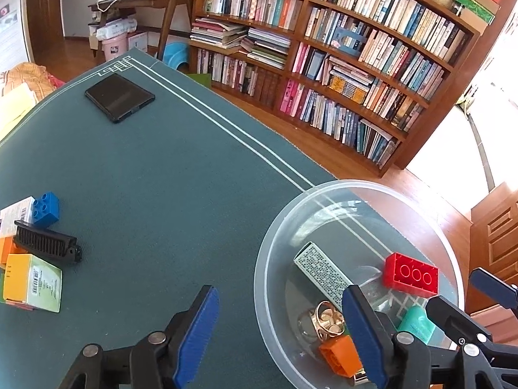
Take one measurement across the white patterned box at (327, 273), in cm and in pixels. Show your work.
Physical size ~ 2.5 cm
Edge pixels: (315, 285), (336, 265)
Apparent size = sqrt((336 - 315)**2 + (285 - 265)**2) = 29 px
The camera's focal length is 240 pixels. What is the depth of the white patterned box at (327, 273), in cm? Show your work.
Distance = focal length * physical size / apparent size = 240 * 2.5 / 29 = 20.7 cm
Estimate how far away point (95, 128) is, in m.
0.261
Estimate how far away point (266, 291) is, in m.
0.178
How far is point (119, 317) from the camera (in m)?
0.168
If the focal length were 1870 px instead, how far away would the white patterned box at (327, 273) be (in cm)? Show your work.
Distance = focal length * physical size / apparent size = 1870 * 2.5 / 29 = 161.2 cm
